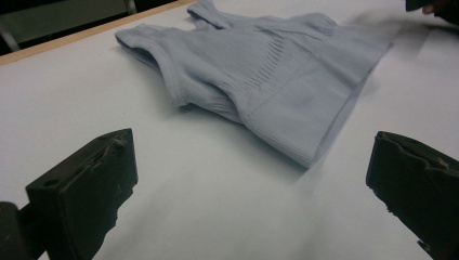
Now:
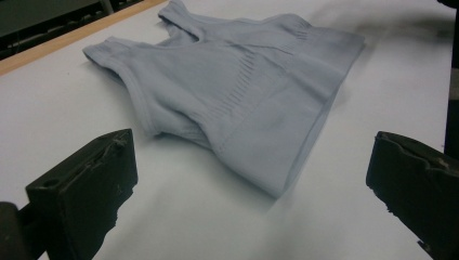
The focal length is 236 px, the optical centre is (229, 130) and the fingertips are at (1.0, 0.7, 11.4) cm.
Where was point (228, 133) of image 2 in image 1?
[257, 104]
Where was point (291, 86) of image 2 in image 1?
[320, 69]
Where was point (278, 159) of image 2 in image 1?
[307, 133]
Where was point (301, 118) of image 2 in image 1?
[329, 100]
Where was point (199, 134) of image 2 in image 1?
[226, 106]
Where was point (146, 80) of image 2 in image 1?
[176, 55]
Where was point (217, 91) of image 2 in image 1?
[245, 68]
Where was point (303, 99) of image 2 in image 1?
[332, 83]
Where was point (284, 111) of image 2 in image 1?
[312, 91]
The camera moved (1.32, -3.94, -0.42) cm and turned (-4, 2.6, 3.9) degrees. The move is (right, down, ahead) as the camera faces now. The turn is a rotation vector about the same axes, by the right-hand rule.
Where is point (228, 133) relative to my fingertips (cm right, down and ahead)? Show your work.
Same point in image 1: (257, 104)
Lens distortion: small
With the camera's turn undone = (257, 104) rotated by (4, -2.6, -3.9) degrees = (244, 86)
Shift in y = 86 - 133 = -47 px
Pixels from centre = 86 - 130 = -44 px
Depth = (focal length · move down - pixels from centre · move ahead) / shift = (236 · (-3.94) - (-44) · (-0.42)) / (-47) = (-929.84 - 18.48) / (-47) = -948.32 / (-47) = 20.2 cm
Right of the camera = (x - centre x) · depth / focal length = (228 - 229) · 20.2 / 236 = -0.1 cm
Down from the camera = (y - centre y) · depth / focal length = (133 - 130) · 20.2 / 236 = 0.3 cm
Offset = (right, down, depth) - fingertips = (-0.1, 0.3, 20.2) - (1.0, 0.7, 11.4) = (-1.1, -0.4, 8.8) cm
Is that point where the fingertips would close? no
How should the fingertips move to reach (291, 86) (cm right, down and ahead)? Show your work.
Same point in image 1: (320, 69)
Lens distortion: small
With the camera's turn undone = (320, 69) rotated by (4, -2.6, -3.9) degrees = (305, 46)
Shift in y = 46 - 86 = -40 px
Pixels from centre = 46 - 130 = -84 px
Depth = (focal length · move down - pixels from centre · move ahead) / shift = (236 · (-3.94) - (-84) · (-0.42)) / (-40) = (-929.84 - 35.28) / (-40) = -965.12 / (-40) = 24.1 cm
Right of the camera = (x - centre x) · depth / focal length = (291 - 229) · 24.1 / 236 = 6.3 cm
Down from the camera = (y - centre y) · depth / focal length = (86 - 130) · 24.1 / 236 = -4.5 cm
Offset = (right, down, depth) - fingertips = (6.3, -4.5, 24.1) - (1.0, 0.7, 11.4) = (5.3, -5.2, 12.7) cm
Is that point where the fingertips would close? no
